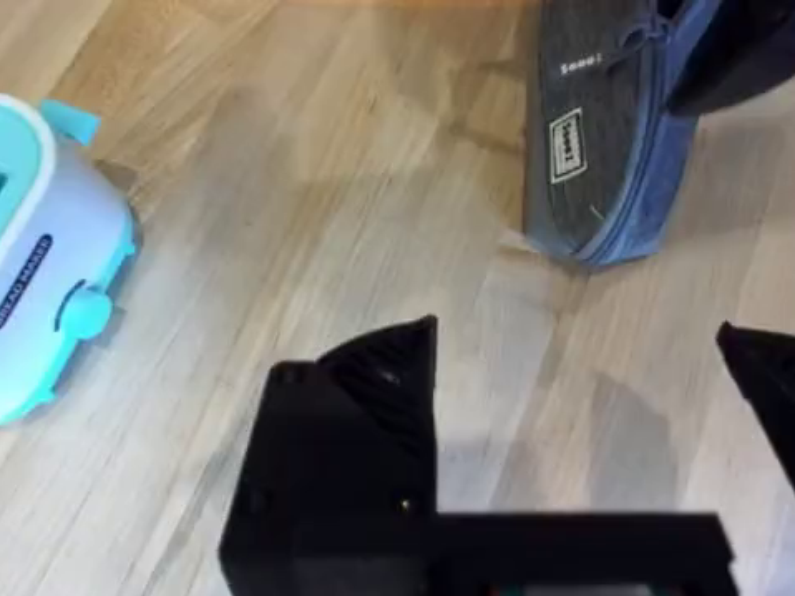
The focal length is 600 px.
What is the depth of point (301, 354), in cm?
31.9
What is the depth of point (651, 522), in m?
0.107
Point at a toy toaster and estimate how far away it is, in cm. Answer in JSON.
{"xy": [24, 216], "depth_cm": 23.7}
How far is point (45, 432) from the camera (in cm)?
30.3
